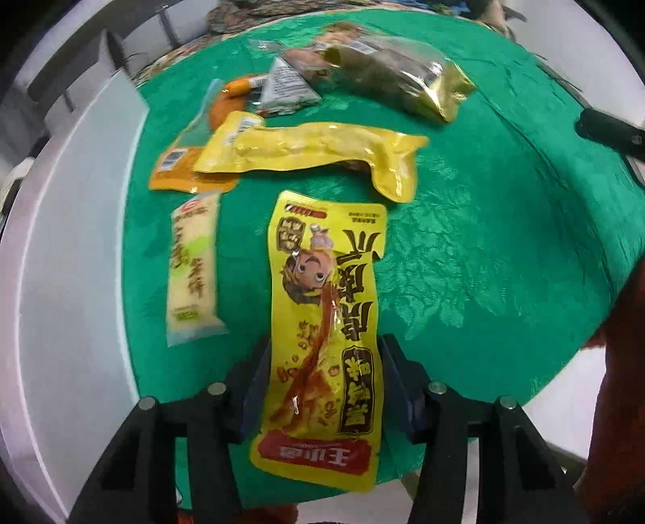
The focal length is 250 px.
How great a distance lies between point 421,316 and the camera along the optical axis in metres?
0.12

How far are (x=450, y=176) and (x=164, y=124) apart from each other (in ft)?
1.00

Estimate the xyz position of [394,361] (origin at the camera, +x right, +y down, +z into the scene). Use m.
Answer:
(0.027, 0.033, 0.090)

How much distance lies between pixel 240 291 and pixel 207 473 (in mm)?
105

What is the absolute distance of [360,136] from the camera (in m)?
0.13

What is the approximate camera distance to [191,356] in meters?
0.13

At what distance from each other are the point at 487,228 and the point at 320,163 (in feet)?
0.37

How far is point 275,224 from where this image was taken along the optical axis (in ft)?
0.44

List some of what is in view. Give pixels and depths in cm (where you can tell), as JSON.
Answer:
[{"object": "orange packet", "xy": [182, 169]}, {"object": "green cloth", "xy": [504, 242], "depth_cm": 12.7}, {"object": "white panel", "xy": [61, 282]}, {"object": "pale cream packet", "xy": [194, 266]}, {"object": "grey triangular packet", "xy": [286, 87]}, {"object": "long plain yellow packet", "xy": [315, 151], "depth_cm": 13.8}]

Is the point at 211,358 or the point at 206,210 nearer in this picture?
the point at 211,358

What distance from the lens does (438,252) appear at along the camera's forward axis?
130 mm

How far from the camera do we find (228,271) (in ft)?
0.46

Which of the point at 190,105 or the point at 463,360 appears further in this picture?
the point at 190,105

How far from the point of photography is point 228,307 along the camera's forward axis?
133 mm

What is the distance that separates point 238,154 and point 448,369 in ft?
0.61

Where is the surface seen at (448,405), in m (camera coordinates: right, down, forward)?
(0.037, 0.039, 0.062)

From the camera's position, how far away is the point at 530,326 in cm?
11.1
